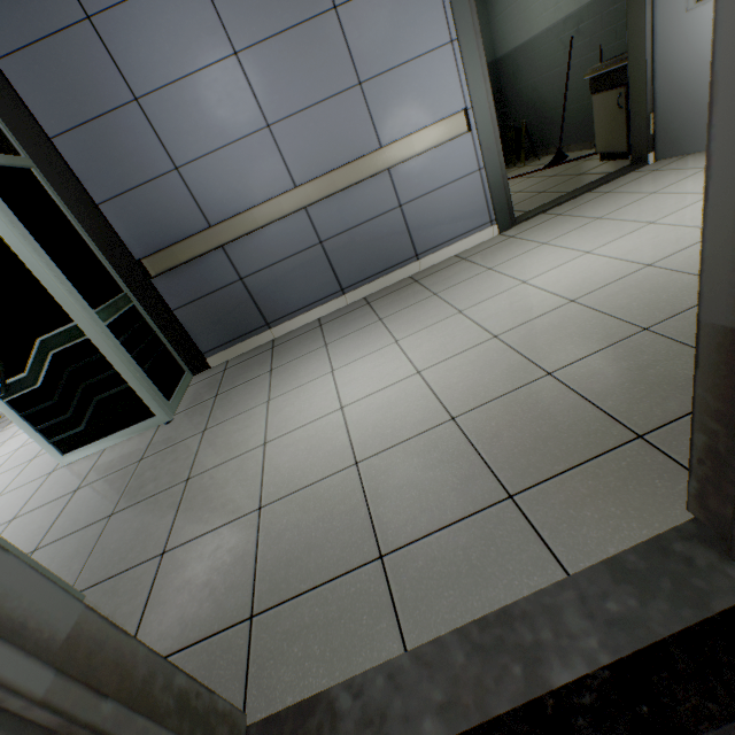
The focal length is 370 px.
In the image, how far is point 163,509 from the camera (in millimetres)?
2018

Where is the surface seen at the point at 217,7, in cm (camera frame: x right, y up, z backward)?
(-106, 256, -261)

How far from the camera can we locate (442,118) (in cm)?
314

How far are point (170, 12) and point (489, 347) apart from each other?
10.5ft

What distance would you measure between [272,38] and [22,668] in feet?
12.0

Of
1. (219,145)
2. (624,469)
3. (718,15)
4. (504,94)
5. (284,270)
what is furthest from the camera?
(504,94)

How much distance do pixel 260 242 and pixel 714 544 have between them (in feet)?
11.2

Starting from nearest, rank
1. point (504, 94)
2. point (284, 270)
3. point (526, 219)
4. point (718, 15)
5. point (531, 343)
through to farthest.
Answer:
point (718, 15) < point (531, 343) < point (284, 270) < point (526, 219) < point (504, 94)

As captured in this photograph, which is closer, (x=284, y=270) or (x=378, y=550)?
(x=378, y=550)

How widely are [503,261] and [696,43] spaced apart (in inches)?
92.1

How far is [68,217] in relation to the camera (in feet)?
9.54

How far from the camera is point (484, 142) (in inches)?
130

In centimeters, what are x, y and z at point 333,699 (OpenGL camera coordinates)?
(-9, -90, -100)

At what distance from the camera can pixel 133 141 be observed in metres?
2.84

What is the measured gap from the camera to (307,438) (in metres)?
2.05

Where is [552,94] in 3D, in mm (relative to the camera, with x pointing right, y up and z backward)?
(2762, 4062, -5473)

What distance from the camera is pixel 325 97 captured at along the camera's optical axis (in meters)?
2.96

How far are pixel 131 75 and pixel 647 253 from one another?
3.76m

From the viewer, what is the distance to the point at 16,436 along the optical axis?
4332mm

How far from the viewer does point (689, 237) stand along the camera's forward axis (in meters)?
2.26

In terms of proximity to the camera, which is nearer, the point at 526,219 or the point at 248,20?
the point at 248,20

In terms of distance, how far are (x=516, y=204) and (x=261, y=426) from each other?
391 centimetres

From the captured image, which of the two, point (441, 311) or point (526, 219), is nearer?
point (441, 311)
